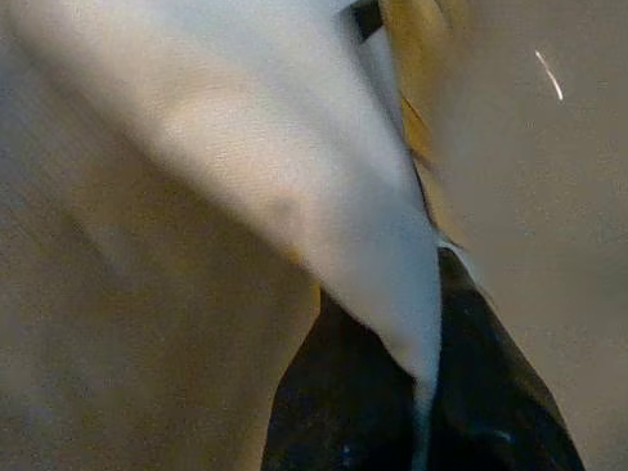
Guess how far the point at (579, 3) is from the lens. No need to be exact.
The depth is 0.79 metres.
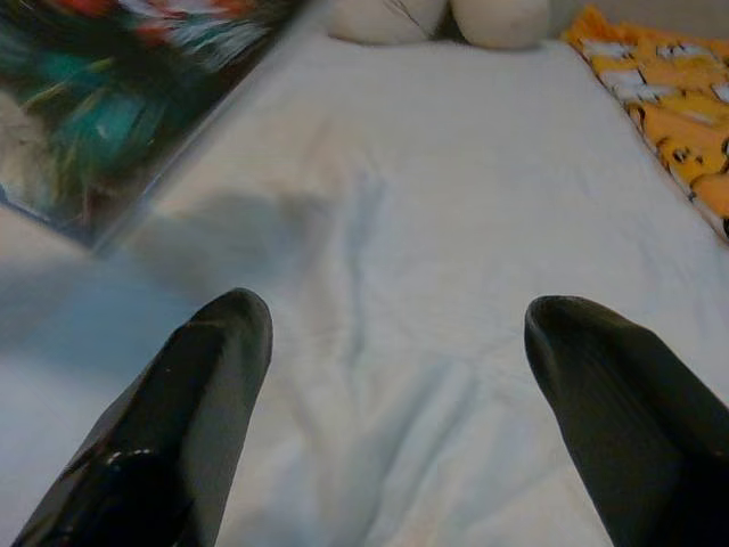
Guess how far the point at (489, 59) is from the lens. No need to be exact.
The depth is 0.84 metres.
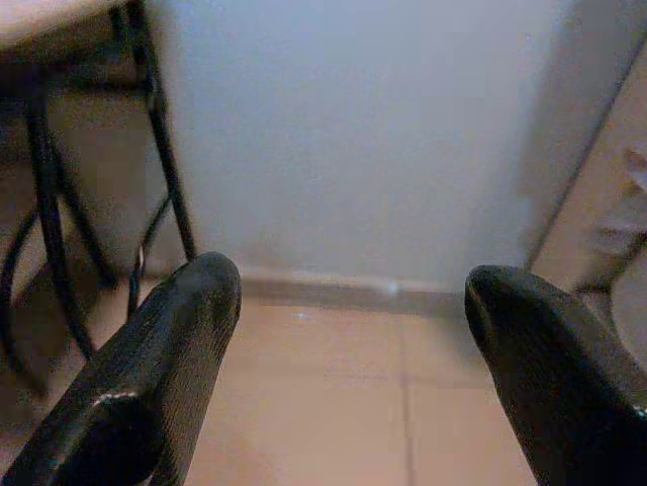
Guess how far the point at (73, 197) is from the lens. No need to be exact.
The depth is 0.83 metres.
